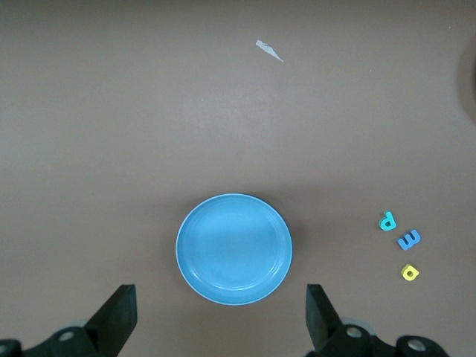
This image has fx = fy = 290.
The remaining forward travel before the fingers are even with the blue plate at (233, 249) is 34 centimeters.
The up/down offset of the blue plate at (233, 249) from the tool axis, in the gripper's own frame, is 9 centimeters down.
